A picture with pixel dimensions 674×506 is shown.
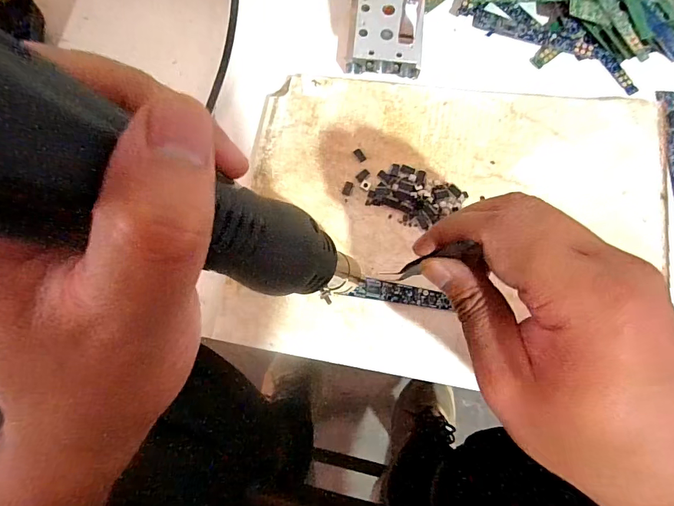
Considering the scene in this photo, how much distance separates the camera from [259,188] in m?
0.288

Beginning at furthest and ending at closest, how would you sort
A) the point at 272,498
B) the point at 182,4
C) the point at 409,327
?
1. the point at 272,498
2. the point at 182,4
3. the point at 409,327

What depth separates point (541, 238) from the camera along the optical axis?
5.89 inches

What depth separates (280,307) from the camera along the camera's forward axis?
269 mm

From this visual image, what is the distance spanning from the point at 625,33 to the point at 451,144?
0.544 ft

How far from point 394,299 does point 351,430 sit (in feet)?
2.336

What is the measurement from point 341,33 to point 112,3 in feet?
0.656

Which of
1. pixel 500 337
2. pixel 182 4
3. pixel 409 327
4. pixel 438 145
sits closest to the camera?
pixel 500 337

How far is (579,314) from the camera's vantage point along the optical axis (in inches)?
5.47

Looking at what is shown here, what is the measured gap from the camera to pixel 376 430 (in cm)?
88.0

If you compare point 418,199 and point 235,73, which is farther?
point 235,73

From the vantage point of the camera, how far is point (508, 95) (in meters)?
0.307

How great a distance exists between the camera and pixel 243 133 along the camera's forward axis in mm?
308

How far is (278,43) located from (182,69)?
8.1 centimetres

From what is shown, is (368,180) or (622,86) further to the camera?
(622,86)

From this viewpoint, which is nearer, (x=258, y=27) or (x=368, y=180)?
(x=368, y=180)

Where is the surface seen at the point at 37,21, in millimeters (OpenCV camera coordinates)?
(-245, -189, 312)

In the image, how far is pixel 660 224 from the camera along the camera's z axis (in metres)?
0.289

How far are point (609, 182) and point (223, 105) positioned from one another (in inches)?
11.64

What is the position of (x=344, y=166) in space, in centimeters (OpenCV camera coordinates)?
(0.5, -6.4, 29.3)

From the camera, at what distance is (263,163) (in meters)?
0.293

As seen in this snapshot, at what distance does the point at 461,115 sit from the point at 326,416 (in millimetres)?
762

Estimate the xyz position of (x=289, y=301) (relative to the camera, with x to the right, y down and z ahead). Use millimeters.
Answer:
(-32, 33, 270)
